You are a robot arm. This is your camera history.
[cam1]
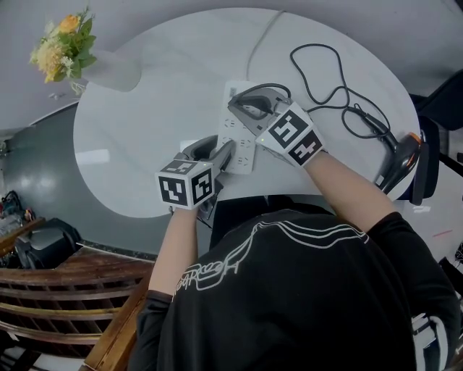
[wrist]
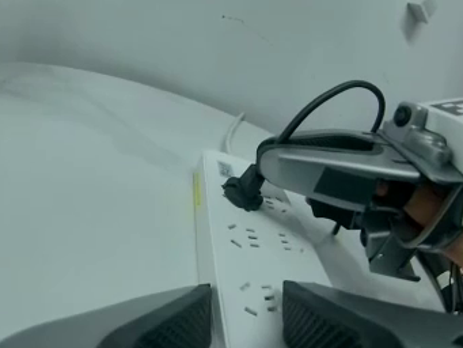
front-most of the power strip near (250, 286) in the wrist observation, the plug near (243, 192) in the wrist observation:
The power strip.
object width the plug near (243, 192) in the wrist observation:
2.6 cm.
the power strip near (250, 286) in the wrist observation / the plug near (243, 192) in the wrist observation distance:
6.1 cm.
